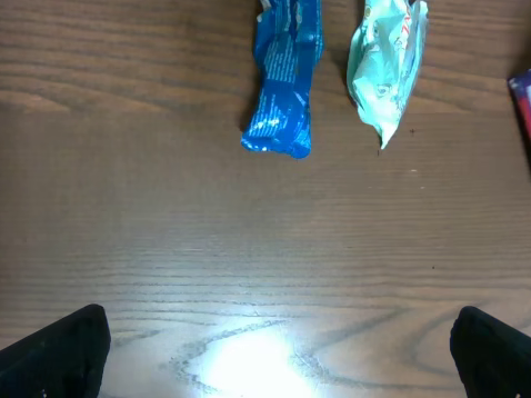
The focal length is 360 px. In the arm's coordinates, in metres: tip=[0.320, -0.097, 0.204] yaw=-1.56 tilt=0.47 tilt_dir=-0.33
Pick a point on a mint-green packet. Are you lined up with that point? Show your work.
Mint-green packet: pixel (390, 35)
Spot straight below the gripper: (234, 233)
Error right in the image ≈ 0.117 m
Error up in the image ≈ 0.161 m
Image right, in the arm's axes = (cos(yaw), sin(yaw)) = (cos(-1.56), sin(-1.56)) = (0.011, -1.000)
Image up, in the arm's axes = (-sin(yaw), cos(yaw)) = (1.000, 0.011)
Move = error right · image right + error up · image up = 0.117 · (0.011, -1.000) + 0.161 · (1.000, 0.011) = (0.162, -0.115) m
Goal = tip + move = (0.320, -0.097) + (0.162, -0.115) = (0.482, -0.212) m
Length of the move = √(0.162² + (-0.115)²) = 0.199 m
Lined up (within 0.02 m)? 0.199 ≥ 0.02, so no
